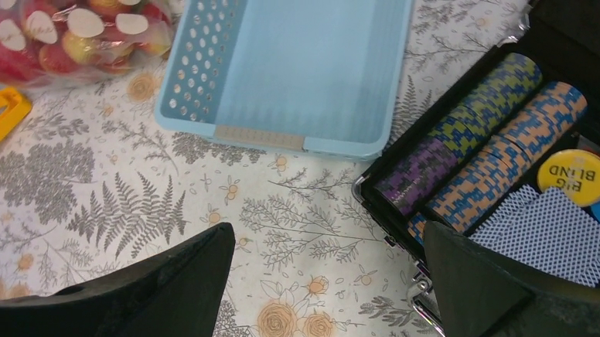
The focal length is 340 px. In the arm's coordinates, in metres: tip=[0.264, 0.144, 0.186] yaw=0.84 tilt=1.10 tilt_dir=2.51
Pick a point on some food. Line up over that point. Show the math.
Food: pixel (69, 40)
Spot straight below the gripper: (367, 248)
Gap right in the image ≈ -0.281 m
Gap up in the image ≈ 0.202 m
Image right, in the arm's axes = (cos(yaw), sin(yaw)) = (cos(0.84), sin(0.84)) = (0.667, 0.745)
Image up, in the arm's axes = (-sin(yaw), cos(yaw)) = (-0.745, 0.667)
Move = gap right × image right + gap up × image up = -0.281 × (0.667, 0.745) + 0.202 × (-0.745, 0.667) = (-0.338, -0.075) m
New position = tip + move = (0.264, 0.144) + (-0.338, -0.075) = (-0.074, 0.069) m
Length of the move = √((-0.338)² + (-0.075)²) = 0.346 m
Lined up already (within 0.02 m)? 0.346 ≥ 0.02, so no
